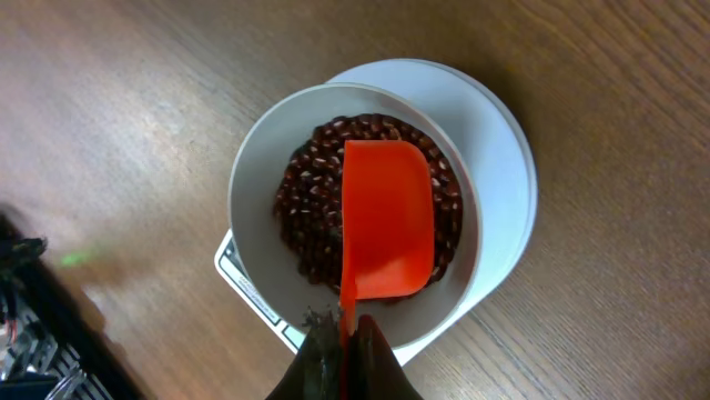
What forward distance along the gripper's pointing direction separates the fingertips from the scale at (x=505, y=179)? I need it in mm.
90 millimeters

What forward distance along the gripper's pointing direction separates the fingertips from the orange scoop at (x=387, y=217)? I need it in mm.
28 millimeters

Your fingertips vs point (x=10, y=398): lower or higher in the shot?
Higher

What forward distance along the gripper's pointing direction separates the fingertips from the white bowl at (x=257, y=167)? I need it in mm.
103 millimeters

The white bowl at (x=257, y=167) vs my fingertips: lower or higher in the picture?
Higher

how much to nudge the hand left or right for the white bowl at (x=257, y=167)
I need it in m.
0.049 meters left

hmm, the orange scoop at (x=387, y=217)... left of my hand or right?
Right

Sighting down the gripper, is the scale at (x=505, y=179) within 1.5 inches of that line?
No

